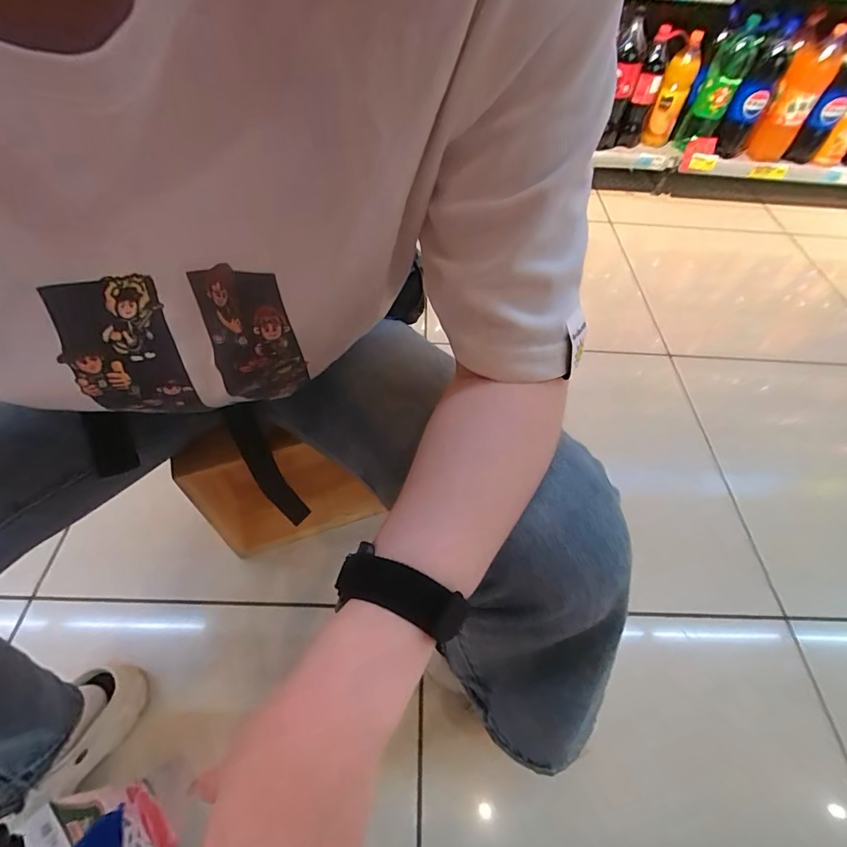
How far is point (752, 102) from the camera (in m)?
1.13
